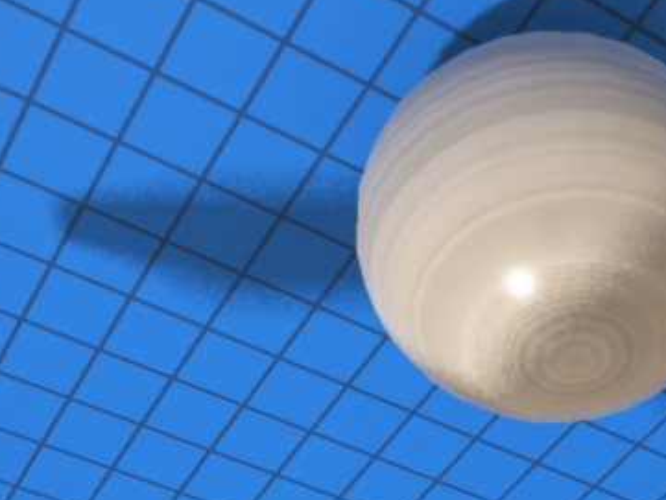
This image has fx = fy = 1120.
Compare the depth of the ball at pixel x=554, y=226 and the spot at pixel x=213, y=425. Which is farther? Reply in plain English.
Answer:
The spot at pixel x=213, y=425, by depth.
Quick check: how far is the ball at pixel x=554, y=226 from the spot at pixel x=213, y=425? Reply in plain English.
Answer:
Best guess: 3.2in.
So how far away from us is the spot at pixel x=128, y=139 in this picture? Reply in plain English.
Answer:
About 5.2in from the camera.
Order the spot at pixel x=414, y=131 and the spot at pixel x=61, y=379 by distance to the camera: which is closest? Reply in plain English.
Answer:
The spot at pixel x=414, y=131 is closest.
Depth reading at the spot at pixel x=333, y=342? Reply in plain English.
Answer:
6.0in, roughly.
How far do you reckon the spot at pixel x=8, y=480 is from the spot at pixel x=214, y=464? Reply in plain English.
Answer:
It's about 1.2in.
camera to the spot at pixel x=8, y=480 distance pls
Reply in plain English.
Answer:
6.8in, roughly.
